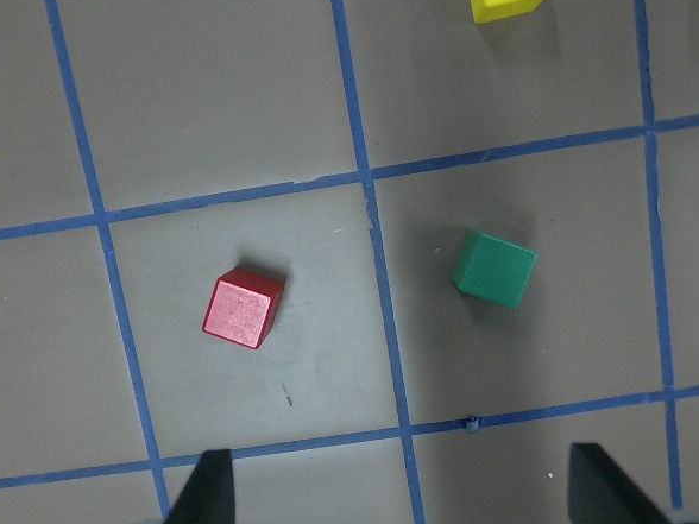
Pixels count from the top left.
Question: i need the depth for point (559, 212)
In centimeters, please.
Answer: Somewhere near 47.4 cm.

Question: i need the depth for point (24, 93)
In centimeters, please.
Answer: About 48.1 cm.

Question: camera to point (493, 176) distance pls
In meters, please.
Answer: Somewhere near 0.472 m.

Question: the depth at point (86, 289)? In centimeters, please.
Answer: Point (86, 289) sits about 50.8 cm away.

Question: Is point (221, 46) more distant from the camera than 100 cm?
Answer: nope

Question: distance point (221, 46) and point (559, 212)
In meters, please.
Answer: 0.322 m or so.

